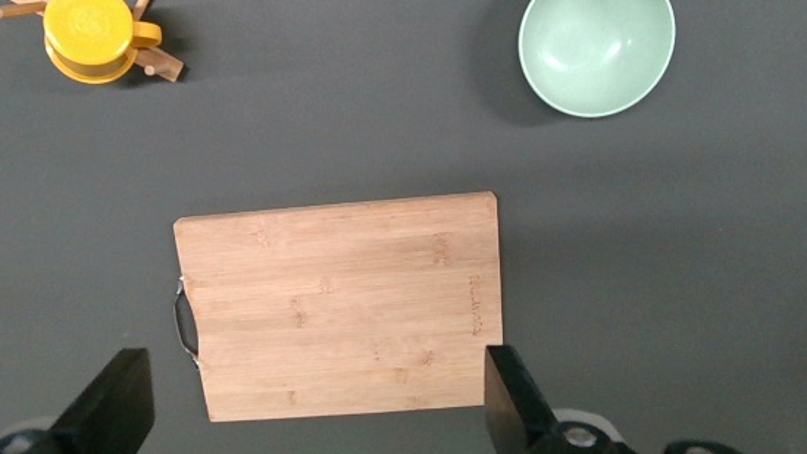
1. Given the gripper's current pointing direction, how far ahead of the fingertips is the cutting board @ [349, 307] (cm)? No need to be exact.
43 cm
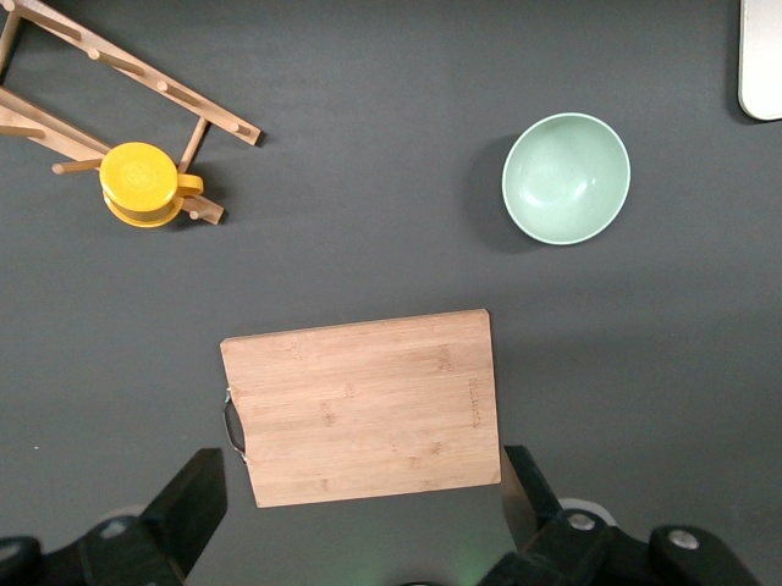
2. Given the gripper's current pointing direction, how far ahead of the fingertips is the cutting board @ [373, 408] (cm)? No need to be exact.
43 cm
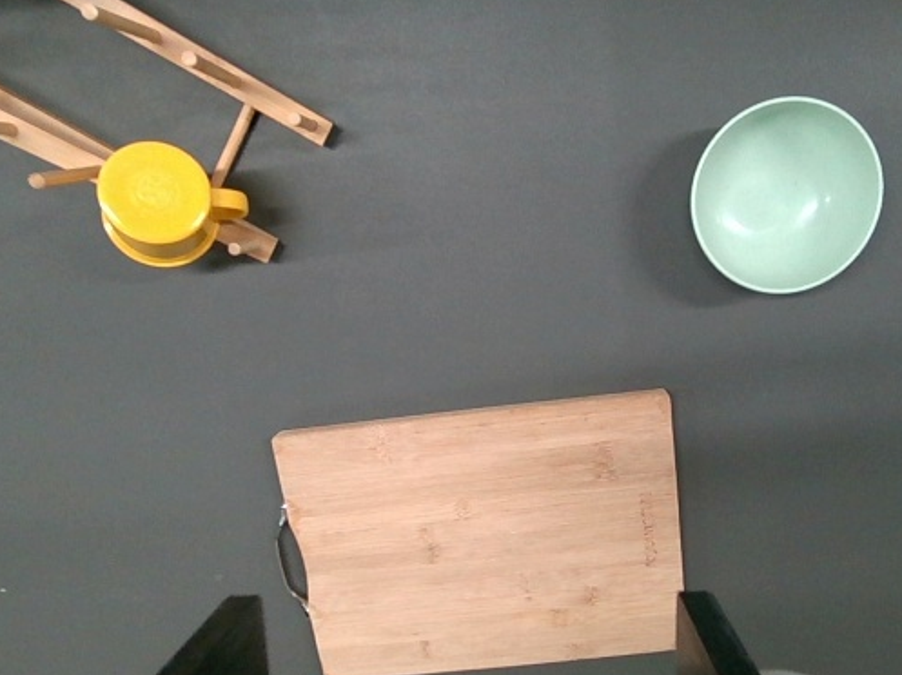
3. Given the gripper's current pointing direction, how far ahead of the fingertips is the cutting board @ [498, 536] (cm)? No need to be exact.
43 cm
